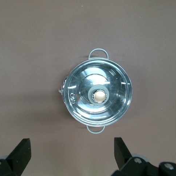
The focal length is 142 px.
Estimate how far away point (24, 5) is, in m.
0.58
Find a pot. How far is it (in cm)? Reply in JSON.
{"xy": [98, 96], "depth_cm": 44.4}
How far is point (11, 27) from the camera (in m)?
0.59
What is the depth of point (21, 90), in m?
0.62
